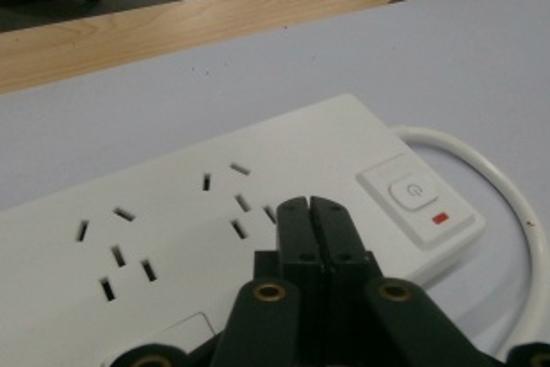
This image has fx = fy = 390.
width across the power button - 1.2cm
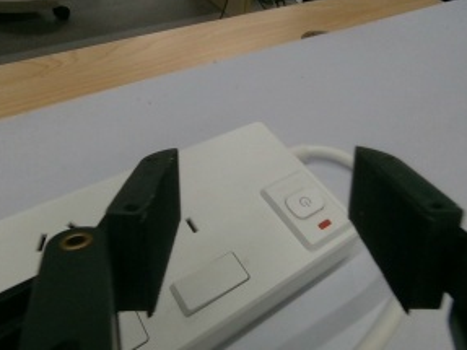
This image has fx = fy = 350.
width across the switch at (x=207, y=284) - 1.3cm
